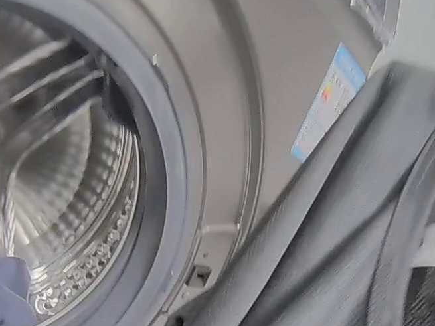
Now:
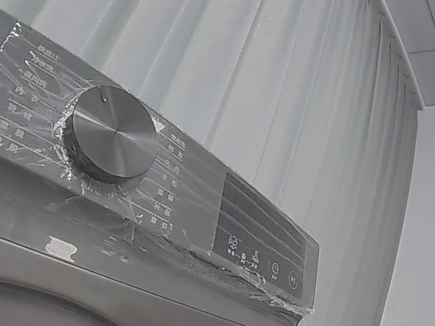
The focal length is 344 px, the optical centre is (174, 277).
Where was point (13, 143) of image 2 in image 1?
out of view
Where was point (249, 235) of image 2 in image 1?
out of view
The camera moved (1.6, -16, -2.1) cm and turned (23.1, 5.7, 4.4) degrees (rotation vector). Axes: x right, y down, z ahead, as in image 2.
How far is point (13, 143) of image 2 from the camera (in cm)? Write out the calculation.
Same point in image 1: out of view, so can't triangulate
Depth by eye ≈ 16.4 cm
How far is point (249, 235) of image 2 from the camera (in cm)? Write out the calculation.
Same point in image 1: out of view, so can't triangulate
Depth by eye ≈ 29.9 cm
